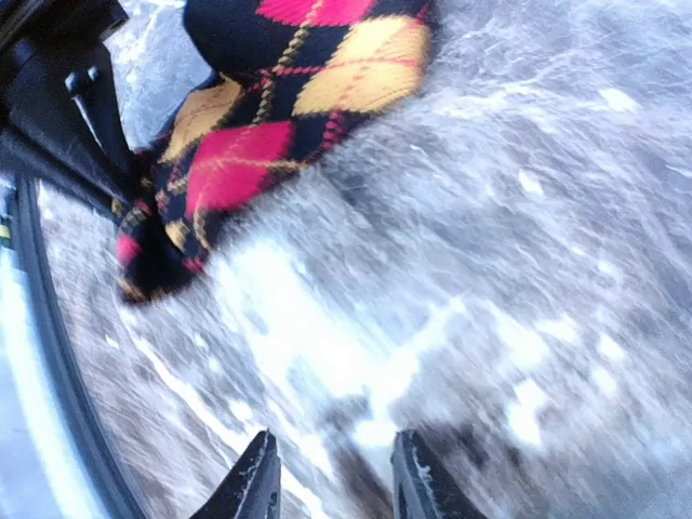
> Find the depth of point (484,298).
93 mm
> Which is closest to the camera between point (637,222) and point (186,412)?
point (637,222)
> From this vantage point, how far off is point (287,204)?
126 mm
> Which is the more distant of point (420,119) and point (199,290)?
point (199,290)
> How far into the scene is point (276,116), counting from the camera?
124 mm
